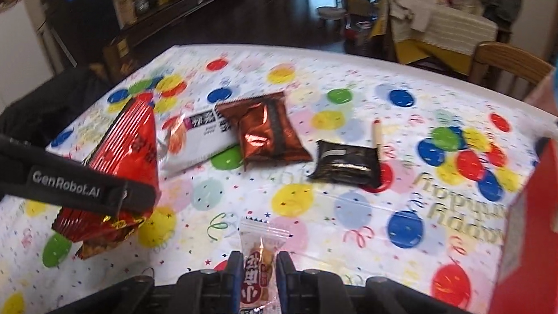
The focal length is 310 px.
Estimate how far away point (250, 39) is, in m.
2.396
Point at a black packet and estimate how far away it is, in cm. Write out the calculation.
Position in the image: (340, 163)
Opposite edges: (317, 159), (380, 169)
Apparent span = sqrt((380 - 317)**2 + (169 - 159)**2) = 64 px
Real span ~ 6.7 cm
Distance = focal length * real span / apparent span = 310 * 6.7 / 64 = 32.5 cm
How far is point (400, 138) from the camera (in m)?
0.356
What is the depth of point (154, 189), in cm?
20.2
